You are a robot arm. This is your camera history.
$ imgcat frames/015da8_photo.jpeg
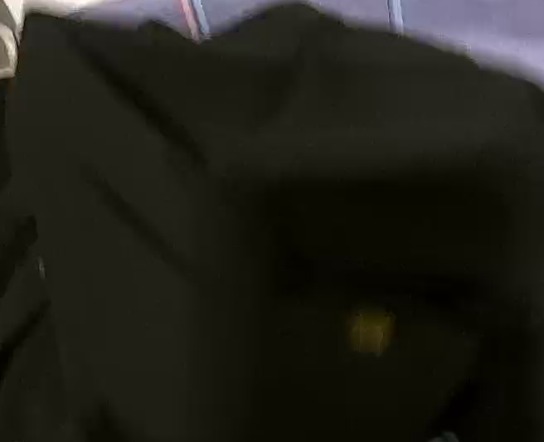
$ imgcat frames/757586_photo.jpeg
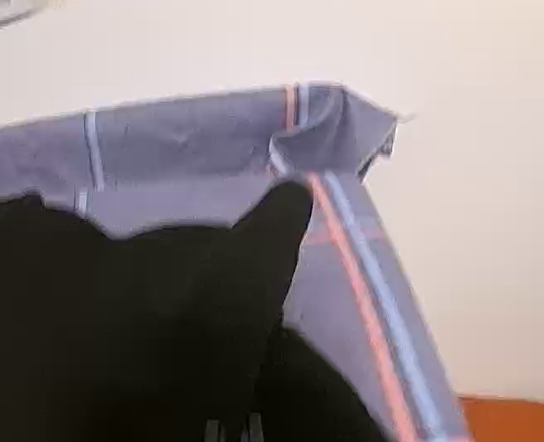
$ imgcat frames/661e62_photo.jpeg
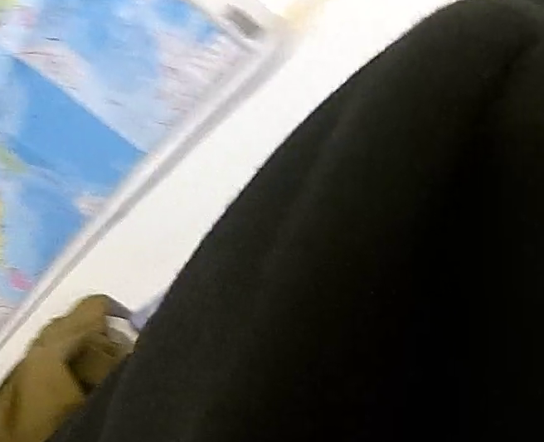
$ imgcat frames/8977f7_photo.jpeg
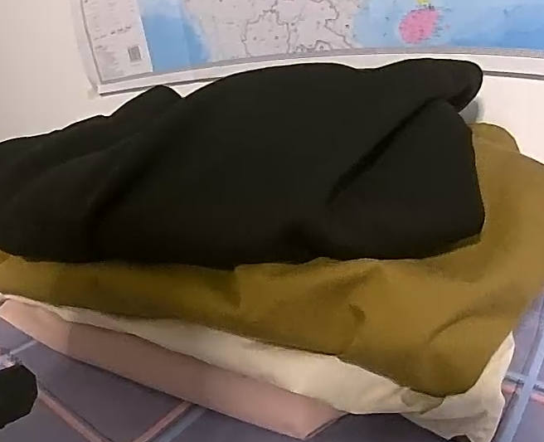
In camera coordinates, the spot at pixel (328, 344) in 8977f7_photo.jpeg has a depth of 226 mm.
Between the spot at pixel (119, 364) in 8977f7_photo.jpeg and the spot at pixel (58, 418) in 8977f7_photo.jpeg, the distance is 54 mm.
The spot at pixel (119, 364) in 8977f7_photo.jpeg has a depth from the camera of 309 mm.
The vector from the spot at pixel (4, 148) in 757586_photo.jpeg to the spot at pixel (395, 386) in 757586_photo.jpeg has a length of 335 mm.
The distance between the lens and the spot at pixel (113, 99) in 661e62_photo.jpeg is 386 mm.
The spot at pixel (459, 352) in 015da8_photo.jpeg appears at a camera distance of 150 mm.
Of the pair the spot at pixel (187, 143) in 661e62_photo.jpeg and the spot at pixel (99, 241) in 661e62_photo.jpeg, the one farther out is the spot at pixel (99, 241) in 661e62_photo.jpeg.
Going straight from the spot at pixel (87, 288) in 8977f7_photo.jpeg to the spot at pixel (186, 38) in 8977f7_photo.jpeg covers 379 mm.
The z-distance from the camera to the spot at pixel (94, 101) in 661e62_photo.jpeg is 389 mm.
